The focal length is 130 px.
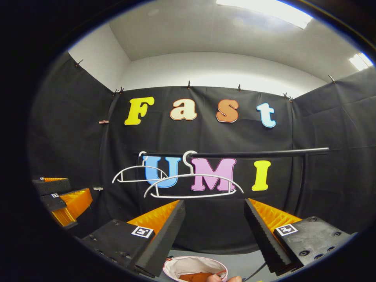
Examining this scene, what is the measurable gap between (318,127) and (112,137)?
75.24 inches

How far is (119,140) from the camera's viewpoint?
102.8 centimetres

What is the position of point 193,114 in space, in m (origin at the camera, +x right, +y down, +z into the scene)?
(0.047, -0.262, 1.058)

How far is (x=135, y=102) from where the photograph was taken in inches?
43.34

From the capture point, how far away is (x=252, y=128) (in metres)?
0.99

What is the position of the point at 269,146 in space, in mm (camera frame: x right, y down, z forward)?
(713, 55, 933)

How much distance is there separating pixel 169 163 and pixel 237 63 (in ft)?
6.37

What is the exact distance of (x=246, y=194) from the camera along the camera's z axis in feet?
2.76

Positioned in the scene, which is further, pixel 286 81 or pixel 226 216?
pixel 286 81

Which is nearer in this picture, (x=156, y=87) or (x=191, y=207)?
(x=191, y=207)

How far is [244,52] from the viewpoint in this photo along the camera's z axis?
5.084 ft

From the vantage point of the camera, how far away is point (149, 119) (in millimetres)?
1060

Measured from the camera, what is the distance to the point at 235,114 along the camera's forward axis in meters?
1.04

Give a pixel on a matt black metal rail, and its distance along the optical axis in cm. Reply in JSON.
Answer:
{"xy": [259, 153], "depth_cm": 28.4}

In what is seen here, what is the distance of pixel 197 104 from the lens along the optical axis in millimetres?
1083

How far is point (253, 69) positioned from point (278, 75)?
0.47 m

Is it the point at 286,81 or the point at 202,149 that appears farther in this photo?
the point at 286,81

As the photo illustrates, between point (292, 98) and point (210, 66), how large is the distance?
51.41 inches
